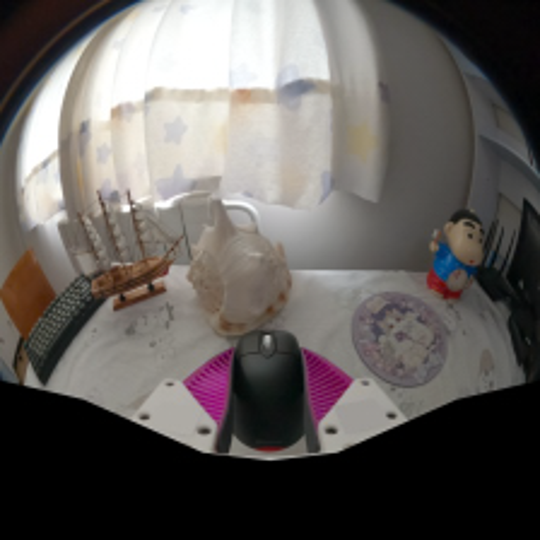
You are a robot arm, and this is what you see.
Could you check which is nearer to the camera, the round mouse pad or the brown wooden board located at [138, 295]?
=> round mouse pad
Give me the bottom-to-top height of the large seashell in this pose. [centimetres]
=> 15.3
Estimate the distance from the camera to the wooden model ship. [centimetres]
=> 33.9
